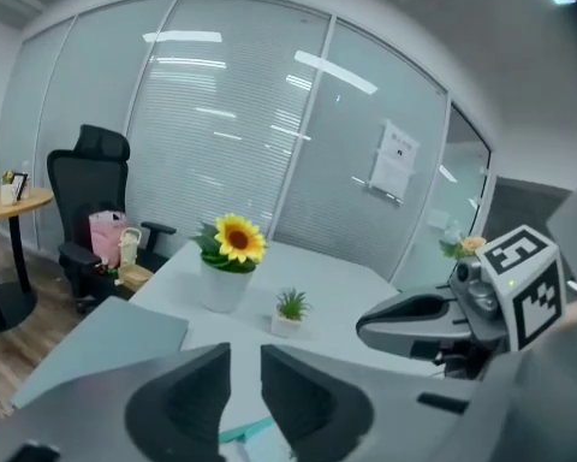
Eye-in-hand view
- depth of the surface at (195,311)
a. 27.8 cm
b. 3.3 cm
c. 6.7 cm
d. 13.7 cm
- a
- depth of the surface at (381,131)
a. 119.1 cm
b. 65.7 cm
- a
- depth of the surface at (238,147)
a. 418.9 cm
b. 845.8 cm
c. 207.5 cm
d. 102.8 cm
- d
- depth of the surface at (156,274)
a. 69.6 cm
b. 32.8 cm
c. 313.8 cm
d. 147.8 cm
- b
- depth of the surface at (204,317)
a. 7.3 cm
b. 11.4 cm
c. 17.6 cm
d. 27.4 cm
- d
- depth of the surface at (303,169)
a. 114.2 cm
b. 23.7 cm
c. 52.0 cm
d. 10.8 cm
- a
